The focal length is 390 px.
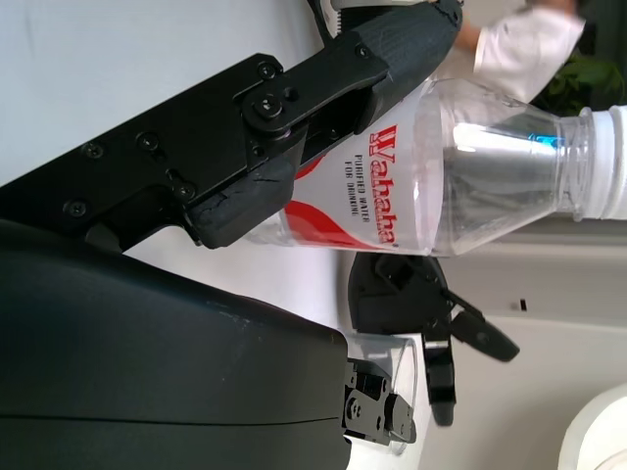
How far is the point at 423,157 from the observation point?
9.8 cm
